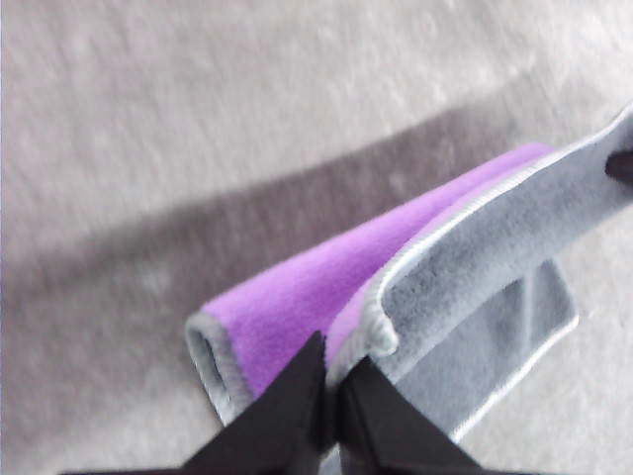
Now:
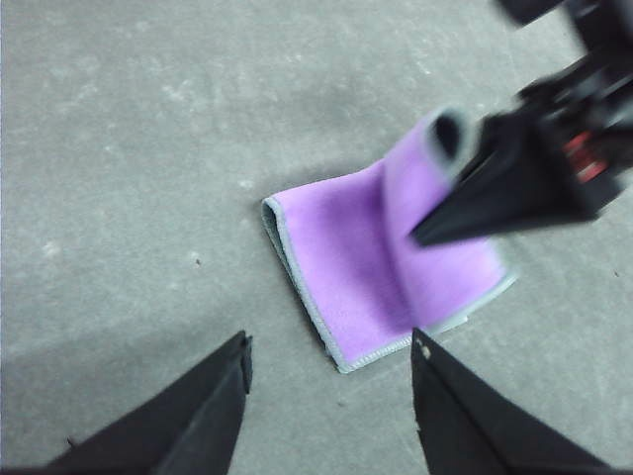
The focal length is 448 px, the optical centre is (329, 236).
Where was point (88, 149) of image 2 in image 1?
out of view
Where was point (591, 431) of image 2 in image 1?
out of view
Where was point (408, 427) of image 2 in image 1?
out of view
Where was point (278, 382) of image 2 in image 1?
out of view
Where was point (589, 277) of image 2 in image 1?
[603, 337]
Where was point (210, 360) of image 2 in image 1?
on the gripper
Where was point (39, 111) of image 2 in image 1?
out of view
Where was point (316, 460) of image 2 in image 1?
out of view
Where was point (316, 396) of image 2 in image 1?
out of view
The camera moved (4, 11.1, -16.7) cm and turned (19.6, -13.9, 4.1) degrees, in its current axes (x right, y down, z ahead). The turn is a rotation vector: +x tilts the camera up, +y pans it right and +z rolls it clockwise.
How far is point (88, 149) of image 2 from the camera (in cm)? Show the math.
Match in image 1: out of view, so can't triangulate
Depth ≈ 29.6 cm
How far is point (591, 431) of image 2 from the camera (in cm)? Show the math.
Match in image 1: out of view, so can't triangulate
Depth ≈ 31.3 cm
